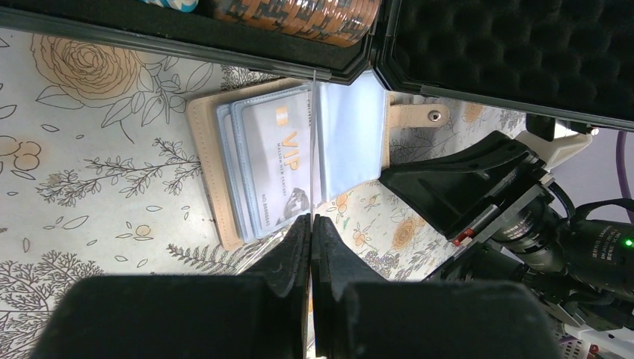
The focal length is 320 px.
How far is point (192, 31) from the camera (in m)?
0.116
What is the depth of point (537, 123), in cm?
28.9
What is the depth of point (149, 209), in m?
0.180
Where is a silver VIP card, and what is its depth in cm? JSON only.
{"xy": [271, 116], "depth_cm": 19.7}
